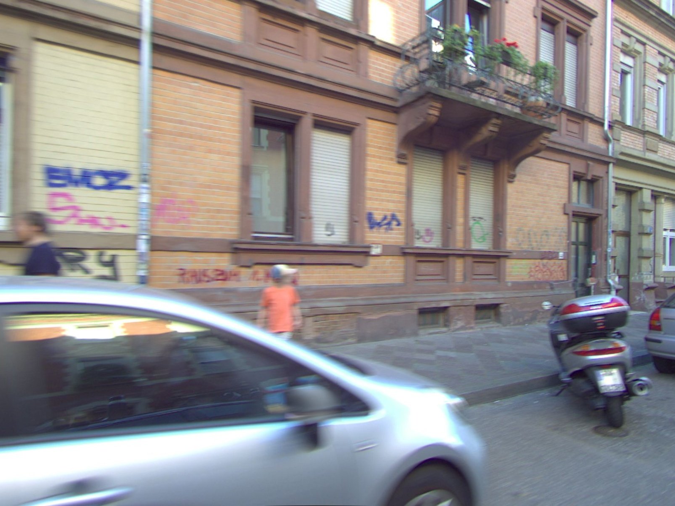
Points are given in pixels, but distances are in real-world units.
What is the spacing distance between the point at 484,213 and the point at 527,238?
4.54ft

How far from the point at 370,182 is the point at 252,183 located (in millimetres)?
1978

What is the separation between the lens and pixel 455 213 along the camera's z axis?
826 centimetres

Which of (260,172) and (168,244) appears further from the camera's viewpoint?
(260,172)

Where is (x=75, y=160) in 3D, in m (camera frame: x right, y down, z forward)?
(-3.05, -1.03, 4.71)

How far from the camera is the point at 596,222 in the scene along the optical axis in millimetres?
11278

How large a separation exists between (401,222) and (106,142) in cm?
475

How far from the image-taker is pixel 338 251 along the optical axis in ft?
22.1

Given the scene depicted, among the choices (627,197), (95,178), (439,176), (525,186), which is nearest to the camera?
(95,178)

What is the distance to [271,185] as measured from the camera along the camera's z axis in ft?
22.6

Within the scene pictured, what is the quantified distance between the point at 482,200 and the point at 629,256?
658 centimetres

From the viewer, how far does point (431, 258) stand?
26.2 feet

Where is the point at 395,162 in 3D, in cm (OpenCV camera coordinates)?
(102, -153, 739)

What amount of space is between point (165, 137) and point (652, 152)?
13894 millimetres

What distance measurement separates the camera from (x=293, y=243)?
20.3 ft

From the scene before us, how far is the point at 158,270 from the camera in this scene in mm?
5247

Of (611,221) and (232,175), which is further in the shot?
(611,221)

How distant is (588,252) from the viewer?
1120 cm

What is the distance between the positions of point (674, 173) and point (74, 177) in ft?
54.5

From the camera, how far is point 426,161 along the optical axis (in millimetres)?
8043

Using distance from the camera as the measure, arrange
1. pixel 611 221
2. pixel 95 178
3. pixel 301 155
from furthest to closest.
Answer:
pixel 611 221 → pixel 301 155 → pixel 95 178

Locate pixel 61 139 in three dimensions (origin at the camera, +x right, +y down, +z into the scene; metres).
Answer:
(-3.17, -1.25, 4.63)

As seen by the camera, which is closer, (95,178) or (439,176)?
(95,178)
